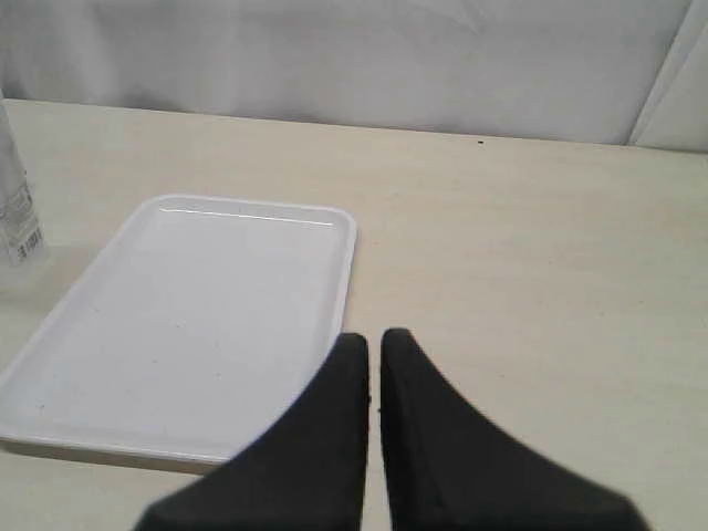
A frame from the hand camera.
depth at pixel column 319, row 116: 71.7 centimeters
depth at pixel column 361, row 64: 66.3 centimeters
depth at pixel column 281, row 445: 7.1 centimeters
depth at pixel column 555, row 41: 61.6 centimeters
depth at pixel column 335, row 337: 39.1 centimeters
